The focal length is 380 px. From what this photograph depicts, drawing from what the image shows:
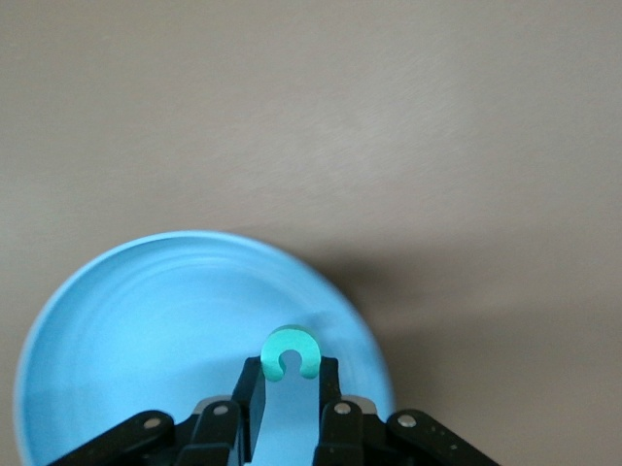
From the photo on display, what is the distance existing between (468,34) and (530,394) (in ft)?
0.649

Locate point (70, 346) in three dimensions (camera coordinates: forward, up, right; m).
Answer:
(0.209, -0.061, -0.137)

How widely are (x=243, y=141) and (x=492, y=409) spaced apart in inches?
8.03

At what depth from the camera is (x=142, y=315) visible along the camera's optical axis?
0.693 feet

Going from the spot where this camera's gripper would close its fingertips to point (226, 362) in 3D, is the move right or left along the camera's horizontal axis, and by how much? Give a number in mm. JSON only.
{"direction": "left", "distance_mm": 38}

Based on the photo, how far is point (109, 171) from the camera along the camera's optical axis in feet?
0.707

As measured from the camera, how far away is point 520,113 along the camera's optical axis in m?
0.196

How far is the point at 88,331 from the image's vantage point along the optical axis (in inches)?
8.30

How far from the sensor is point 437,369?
209 millimetres

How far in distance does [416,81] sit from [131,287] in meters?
0.191

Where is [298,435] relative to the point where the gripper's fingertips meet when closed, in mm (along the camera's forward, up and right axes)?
(44, -48, 2)

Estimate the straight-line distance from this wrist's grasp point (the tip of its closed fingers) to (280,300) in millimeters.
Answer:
48

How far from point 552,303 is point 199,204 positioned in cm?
20.2

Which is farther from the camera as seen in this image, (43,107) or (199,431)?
(43,107)

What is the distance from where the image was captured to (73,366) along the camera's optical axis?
211 mm

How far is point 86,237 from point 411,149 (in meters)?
0.193

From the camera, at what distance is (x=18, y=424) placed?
20.0cm

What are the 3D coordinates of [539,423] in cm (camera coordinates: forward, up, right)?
(20.8, -10.4, 12.6)

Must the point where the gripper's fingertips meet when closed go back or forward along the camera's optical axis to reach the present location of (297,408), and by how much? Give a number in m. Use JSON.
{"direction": "forward", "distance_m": 0.043}

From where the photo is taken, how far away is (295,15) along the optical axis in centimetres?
20.1

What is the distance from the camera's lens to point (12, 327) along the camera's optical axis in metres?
0.228

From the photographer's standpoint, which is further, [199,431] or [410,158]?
[410,158]

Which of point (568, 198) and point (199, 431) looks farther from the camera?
point (568, 198)

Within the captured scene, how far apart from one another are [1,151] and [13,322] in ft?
0.337

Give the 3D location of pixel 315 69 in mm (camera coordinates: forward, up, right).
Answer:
(203, 91, 1)
